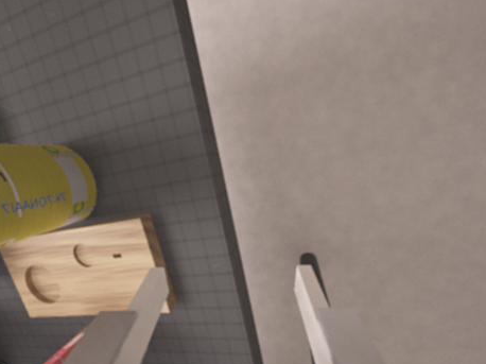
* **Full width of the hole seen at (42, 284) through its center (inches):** 2
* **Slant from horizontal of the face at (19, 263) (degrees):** 0
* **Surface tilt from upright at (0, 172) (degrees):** 0
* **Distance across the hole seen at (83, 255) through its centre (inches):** 1
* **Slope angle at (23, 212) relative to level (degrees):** 90
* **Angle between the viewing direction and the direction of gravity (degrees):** 14
